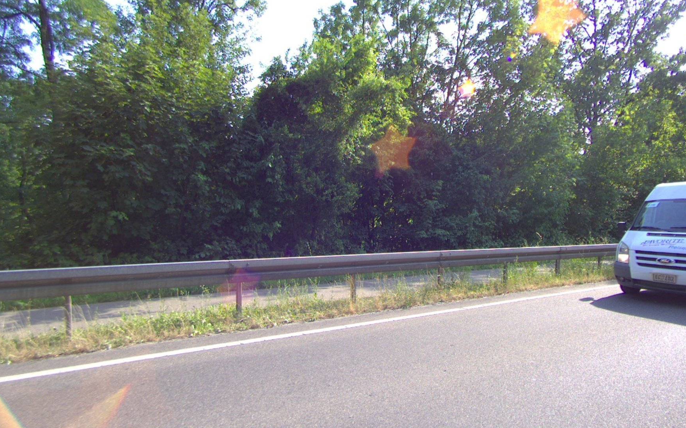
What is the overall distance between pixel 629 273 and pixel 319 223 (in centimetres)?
813

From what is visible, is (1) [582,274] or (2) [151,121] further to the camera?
(1) [582,274]

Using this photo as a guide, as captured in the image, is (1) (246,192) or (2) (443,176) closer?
(1) (246,192)

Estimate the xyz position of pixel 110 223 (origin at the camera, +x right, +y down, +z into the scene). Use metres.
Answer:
(-4.71, 0.19, 7.73)

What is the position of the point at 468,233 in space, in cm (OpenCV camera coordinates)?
(433, 64, 1357)

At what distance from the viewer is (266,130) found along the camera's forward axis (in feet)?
31.6

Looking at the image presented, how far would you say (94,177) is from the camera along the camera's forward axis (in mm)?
8146

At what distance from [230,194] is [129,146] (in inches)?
128

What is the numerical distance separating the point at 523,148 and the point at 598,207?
5.71 m

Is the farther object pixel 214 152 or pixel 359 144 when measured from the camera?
pixel 359 144

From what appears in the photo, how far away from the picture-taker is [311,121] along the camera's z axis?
9827 mm

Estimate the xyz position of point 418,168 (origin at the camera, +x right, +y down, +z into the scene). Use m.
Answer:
(2.75, -1.61, 14.16)

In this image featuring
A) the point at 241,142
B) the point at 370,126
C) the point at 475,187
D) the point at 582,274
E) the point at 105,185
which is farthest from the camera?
the point at 475,187

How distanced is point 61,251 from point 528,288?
9176 millimetres

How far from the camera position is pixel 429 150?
13649 millimetres

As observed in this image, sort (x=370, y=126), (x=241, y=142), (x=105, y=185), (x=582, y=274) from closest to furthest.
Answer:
(x=105, y=185) → (x=241, y=142) → (x=582, y=274) → (x=370, y=126)

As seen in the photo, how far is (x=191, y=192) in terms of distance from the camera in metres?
9.80

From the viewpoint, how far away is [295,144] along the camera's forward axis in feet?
31.4

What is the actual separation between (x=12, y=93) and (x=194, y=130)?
16895 millimetres

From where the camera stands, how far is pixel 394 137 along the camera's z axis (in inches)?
463

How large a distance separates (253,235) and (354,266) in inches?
154

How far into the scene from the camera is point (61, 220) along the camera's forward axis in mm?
8366

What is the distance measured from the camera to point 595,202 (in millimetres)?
17484
